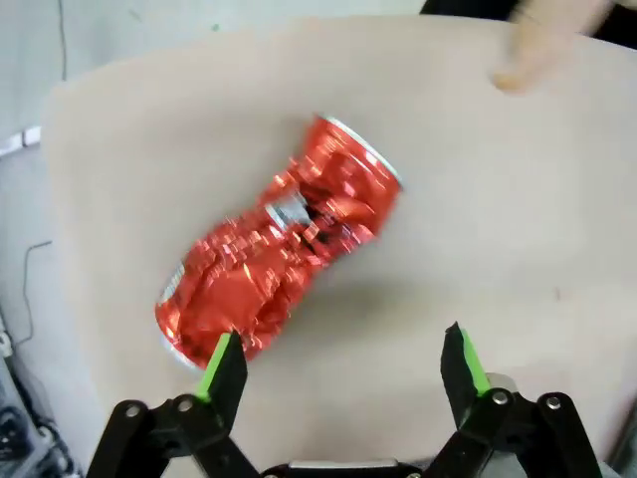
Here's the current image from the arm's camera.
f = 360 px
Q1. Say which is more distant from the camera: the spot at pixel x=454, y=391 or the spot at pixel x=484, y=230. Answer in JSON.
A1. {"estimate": "spot at pixel x=484, y=230"}

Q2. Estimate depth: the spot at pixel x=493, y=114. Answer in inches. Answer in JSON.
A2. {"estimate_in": 7.0}

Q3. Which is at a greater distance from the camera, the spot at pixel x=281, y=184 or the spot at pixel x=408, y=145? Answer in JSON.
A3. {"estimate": "spot at pixel x=408, y=145"}

